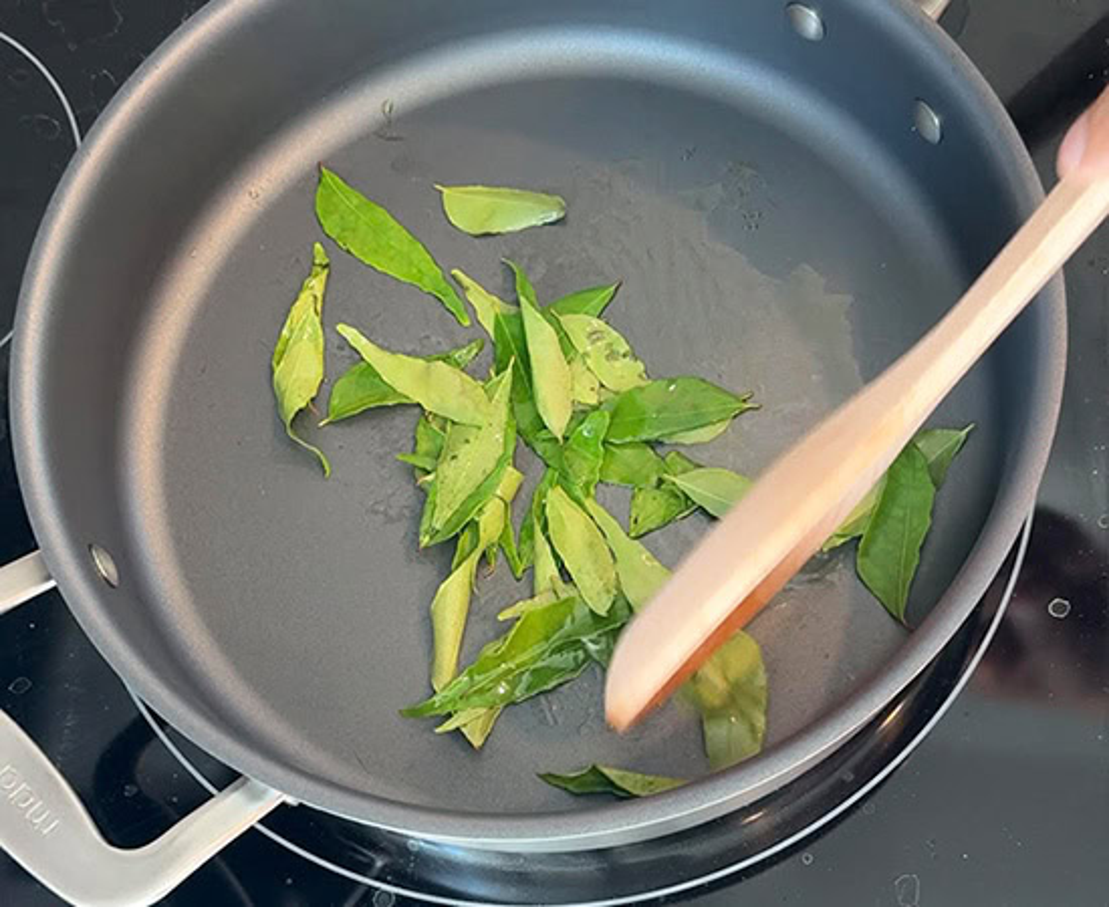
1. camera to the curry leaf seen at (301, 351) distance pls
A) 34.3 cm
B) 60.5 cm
B) 60.5 cm
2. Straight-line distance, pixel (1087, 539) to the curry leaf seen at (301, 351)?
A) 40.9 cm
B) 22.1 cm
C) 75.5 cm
B) 22.1 cm
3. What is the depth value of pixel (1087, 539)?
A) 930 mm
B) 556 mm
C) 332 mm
B) 556 mm
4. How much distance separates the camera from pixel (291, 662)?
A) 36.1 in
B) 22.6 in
B) 22.6 in
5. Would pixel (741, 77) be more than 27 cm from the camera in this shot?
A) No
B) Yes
B) Yes
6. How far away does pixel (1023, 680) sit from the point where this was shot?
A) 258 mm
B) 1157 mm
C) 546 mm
C) 546 mm
